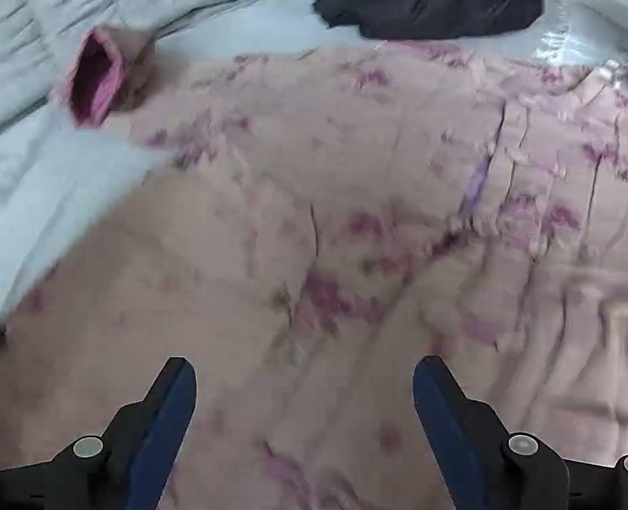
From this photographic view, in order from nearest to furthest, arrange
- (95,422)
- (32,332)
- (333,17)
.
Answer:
(95,422), (32,332), (333,17)

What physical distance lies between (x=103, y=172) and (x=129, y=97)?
5.87 inches

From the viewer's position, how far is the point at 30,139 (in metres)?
0.457

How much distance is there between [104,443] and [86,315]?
25.3 cm

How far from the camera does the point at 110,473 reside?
6.6 cm

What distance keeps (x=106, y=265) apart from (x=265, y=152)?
0.607ft

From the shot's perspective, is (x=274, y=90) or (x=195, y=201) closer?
(x=195, y=201)

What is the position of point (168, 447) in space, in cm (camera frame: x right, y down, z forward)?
(-3.3, 4.5, 8.5)

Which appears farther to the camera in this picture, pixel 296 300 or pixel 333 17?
pixel 333 17

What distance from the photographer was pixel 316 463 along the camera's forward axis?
0.683 feet

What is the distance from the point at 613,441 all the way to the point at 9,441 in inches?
15.12

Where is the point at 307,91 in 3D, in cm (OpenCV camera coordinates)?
(-0.7, -19.9, 48.4)

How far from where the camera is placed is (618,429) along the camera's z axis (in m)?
0.171

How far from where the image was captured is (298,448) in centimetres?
21.3

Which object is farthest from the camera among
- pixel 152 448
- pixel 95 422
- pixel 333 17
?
pixel 333 17

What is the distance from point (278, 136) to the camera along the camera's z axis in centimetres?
42.0

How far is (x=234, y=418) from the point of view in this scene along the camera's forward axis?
0.744 feet

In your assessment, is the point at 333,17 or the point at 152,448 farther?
the point at 333,17

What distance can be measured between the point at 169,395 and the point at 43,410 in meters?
0.224

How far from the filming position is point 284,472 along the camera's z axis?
206 mm

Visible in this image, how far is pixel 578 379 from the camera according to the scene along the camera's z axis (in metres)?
0.191

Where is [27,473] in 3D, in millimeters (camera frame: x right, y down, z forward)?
(-60, 46, 64)

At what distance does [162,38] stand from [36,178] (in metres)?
0.377
